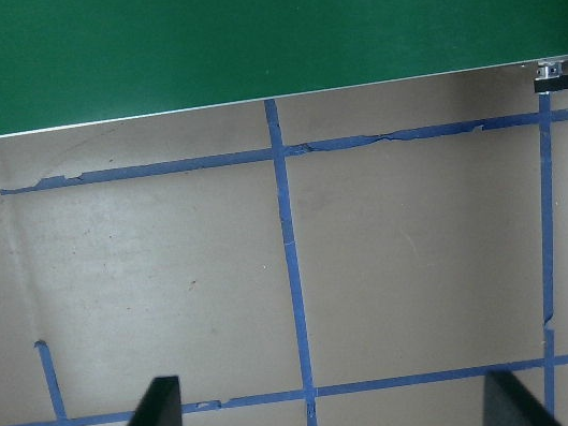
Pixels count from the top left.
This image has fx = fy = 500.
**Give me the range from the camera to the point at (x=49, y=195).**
Approximately 0.450m.

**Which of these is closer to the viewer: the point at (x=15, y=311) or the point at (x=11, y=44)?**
The point at (x=11, y=44).

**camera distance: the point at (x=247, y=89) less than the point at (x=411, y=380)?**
Yes.

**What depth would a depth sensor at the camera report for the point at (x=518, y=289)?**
Approximately 0.472m.

